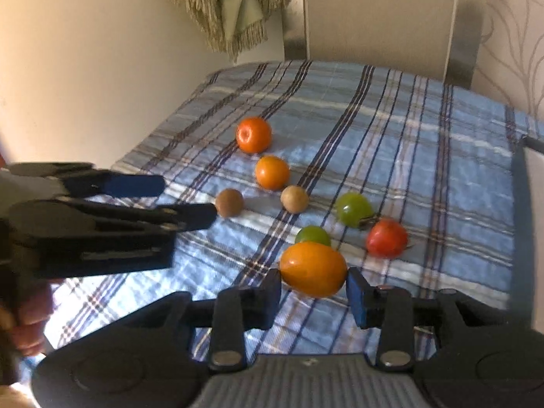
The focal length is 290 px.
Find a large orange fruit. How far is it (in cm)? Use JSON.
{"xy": [312, 268], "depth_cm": 13.5}
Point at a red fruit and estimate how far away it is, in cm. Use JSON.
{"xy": [388, 238], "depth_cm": 19.6}
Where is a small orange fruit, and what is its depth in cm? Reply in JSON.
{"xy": [271, 170], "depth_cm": 25.3}
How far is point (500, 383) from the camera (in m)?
0.041
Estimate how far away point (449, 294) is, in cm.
8.4
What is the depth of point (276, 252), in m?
0.219
